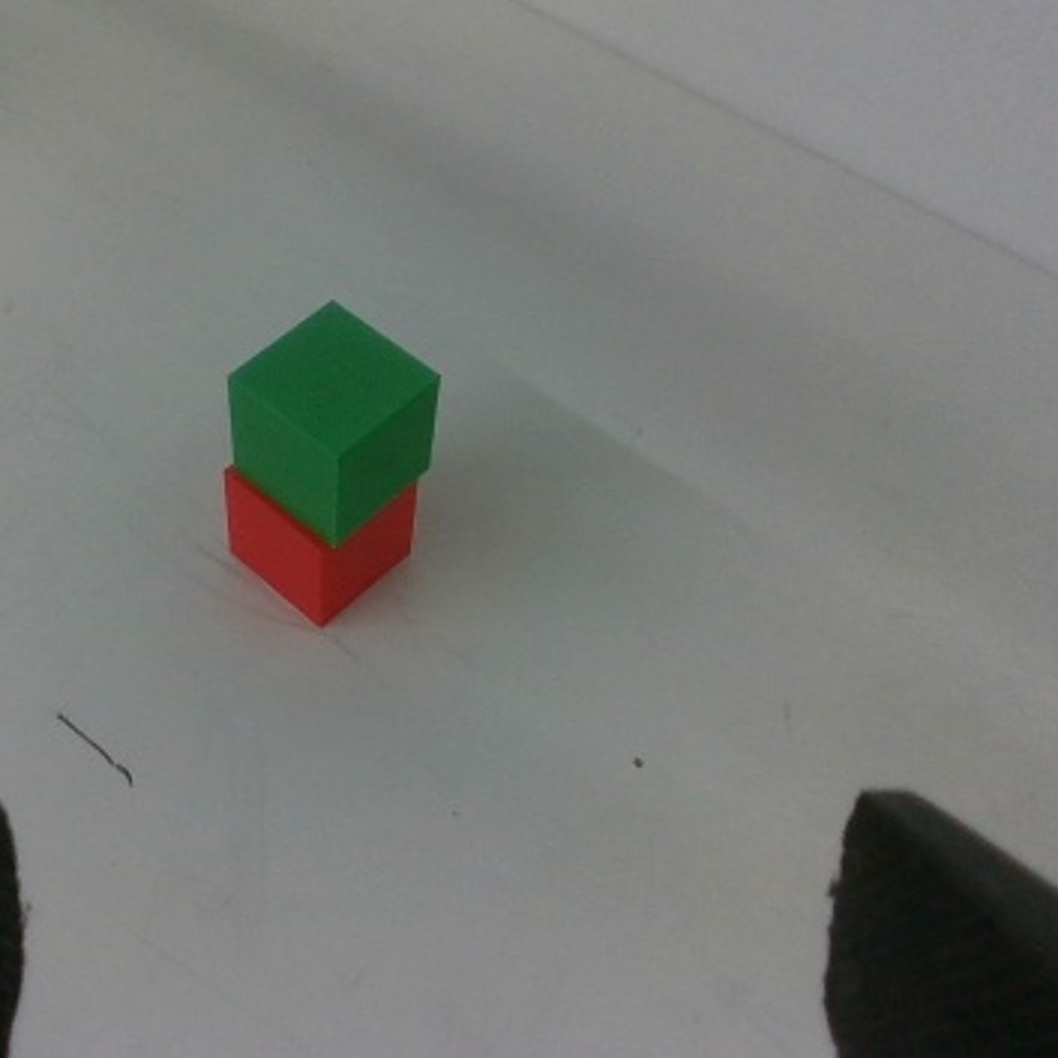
Query: If the small matte bright-red cube located at (316, 573) were shoved to the left across the picture, would it head toward the edge or the middle?
Result: The edge.
Query: If you rotated this photo by 180 degrees, would the small matte bright-red cube located at (316, 573) be the higher of the two, compared with the green cube located at (331, 397)?
Result: Yes.
Query: If a level laser beam moves upward across the image from its bottom, which of the small matte bright-red cube located at (316, 573) or the green cube located at (331, 397) does it cross first?
Result: The small matte bright-red cube.
Query: If the gripper is at the image centre, which way, right or left, must it move in the image to get away from the small matte bright-red cube located at (316, 573)?
Result: Right.
